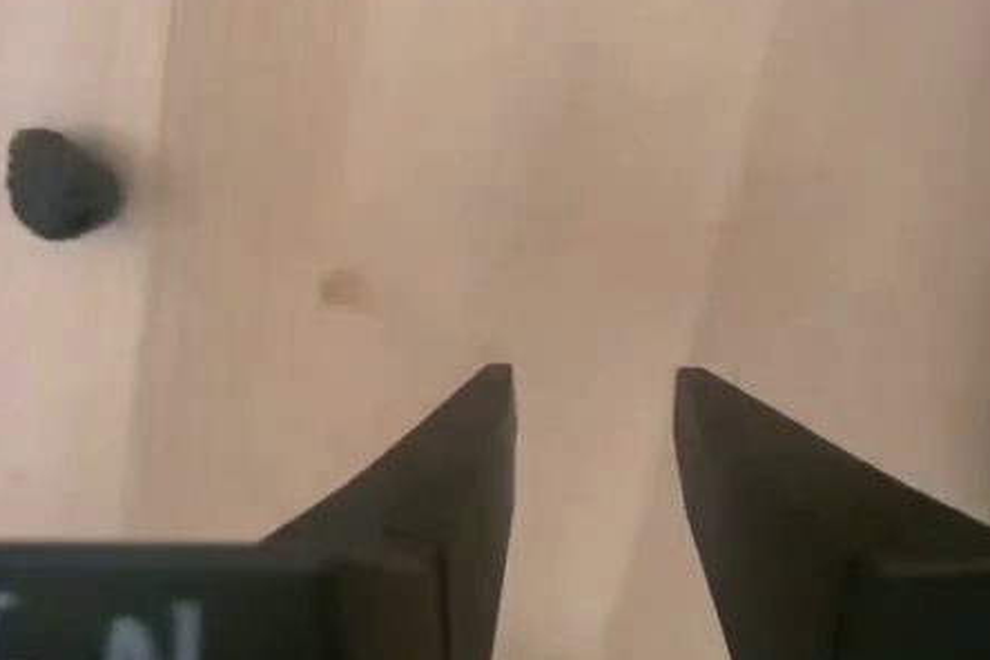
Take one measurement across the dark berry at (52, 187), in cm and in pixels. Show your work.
Actual size ≈ 2.2 cm
Opposite edges: (21, 219), (88, 151)
Apparent size = √((88 − 21)² + (219 − 151)²) = 95 px
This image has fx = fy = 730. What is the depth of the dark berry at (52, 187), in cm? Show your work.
Distance from the camera = focal length × actual size / apparent size = 730 × 2.2 / 95 = 16.9 cm
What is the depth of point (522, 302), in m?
0.184
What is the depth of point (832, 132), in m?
0.171
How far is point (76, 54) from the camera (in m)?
0.176
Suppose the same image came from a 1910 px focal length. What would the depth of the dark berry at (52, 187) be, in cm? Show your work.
Distance from the camera = focal length × actual size / apparent size = 1910 × 2.2 / 95 = 44.2 cm
